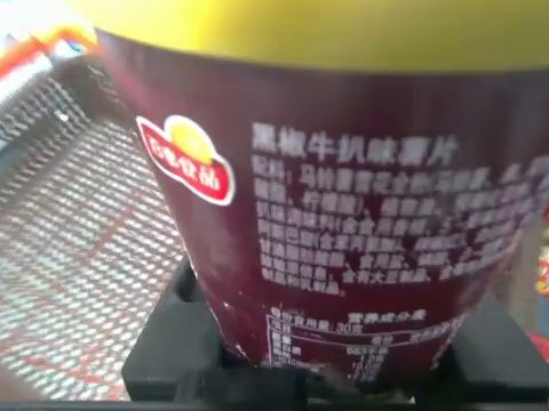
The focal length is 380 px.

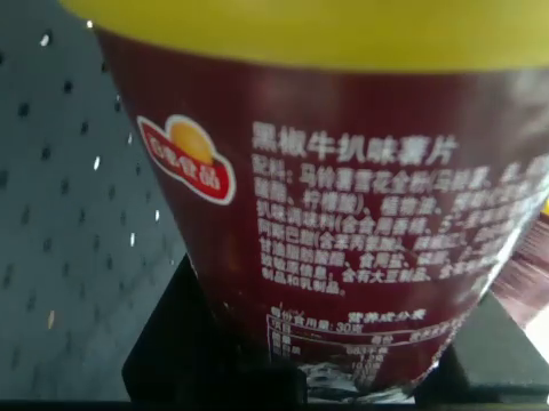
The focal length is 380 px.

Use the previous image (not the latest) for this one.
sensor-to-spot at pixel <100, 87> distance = 44.4 centimeters
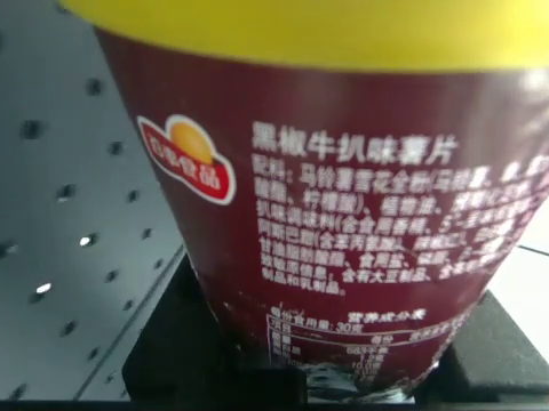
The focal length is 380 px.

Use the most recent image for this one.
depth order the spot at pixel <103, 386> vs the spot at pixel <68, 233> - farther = the spot at pixel <103, 386>
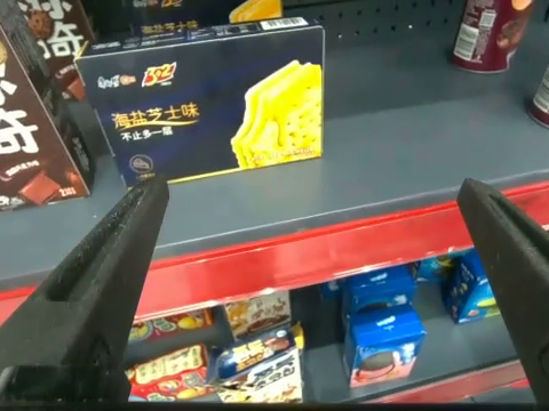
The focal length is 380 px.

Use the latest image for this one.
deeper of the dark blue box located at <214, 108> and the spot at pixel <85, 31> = the spot at pixel <85, 31>
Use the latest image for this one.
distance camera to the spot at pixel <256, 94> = 26.4 centimeters
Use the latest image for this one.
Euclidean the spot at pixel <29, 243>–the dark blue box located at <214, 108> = 15.8 centimeters
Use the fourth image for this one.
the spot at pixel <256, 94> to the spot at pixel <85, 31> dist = 21.8 centimeters
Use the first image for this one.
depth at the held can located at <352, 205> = 4.3 centimeters
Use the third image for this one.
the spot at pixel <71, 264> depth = 12.7 centimeters
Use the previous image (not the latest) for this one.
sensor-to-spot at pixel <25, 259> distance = 10.9 centimeters
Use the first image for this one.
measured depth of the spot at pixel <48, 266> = 38.9 centimeters
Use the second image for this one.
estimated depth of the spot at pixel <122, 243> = 26.5 centimeters
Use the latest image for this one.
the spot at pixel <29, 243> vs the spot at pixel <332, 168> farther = the spot at pixel <332, 168>
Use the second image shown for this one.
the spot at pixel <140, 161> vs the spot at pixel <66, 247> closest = the spot at pixel <66, 247>
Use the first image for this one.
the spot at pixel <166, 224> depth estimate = 40.1 centimeters
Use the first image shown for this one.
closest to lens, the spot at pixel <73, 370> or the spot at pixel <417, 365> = the spot at pixel <417, 365>
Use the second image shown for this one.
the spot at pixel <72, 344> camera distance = 25.2 centimeters
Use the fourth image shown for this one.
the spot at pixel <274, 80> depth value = 26.1 centimeters
